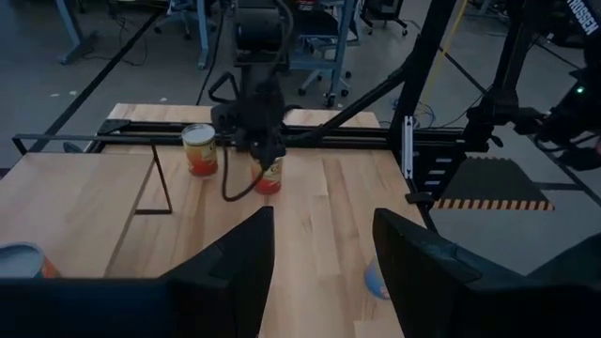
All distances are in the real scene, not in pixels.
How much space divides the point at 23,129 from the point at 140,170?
7.784 ft

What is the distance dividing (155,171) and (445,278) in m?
0.724

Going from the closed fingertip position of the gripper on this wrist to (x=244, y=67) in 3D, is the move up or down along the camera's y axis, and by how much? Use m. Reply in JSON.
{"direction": "up", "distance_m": 0.170}

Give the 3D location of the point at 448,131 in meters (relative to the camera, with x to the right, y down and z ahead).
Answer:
(0.427, -0.116, 0.886)

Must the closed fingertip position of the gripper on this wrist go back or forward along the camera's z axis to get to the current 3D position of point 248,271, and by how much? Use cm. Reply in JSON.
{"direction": "back", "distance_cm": 4.0}

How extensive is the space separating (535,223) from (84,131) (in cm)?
312.1

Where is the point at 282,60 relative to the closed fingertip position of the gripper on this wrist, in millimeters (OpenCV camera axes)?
(-40, -182, 335)

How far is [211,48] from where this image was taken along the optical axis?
3345mm

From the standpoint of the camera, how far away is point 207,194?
0.653 metres

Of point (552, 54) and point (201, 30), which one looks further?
point (552, 54)

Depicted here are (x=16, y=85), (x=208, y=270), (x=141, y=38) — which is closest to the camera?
(x=208, y=270)

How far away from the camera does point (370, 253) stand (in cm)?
58.3

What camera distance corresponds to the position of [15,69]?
2679 millimetres

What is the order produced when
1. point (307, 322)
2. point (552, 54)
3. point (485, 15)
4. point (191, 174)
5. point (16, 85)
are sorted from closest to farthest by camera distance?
point (307, 322) → point (191, 174) → point (16, 85) → point (552, 54) → point (485, 15)

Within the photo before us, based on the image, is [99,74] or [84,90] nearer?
[84,90]

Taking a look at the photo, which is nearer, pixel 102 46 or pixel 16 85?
pixel 16 85

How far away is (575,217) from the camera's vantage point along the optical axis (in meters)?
2.006

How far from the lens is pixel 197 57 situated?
319.5cm

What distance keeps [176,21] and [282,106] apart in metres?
4.135

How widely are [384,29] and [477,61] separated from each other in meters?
1.322

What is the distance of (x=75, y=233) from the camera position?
0.385 metres

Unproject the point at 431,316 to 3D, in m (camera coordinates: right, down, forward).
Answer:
(0.030, 0.034, 0.070)

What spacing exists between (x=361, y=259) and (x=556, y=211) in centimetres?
216.7

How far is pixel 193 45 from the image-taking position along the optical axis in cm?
341.0

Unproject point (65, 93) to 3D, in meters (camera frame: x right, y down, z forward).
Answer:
(-1.964, -0.648, 2.488)

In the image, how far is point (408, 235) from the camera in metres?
0.082

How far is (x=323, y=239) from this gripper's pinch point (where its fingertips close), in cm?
50.0
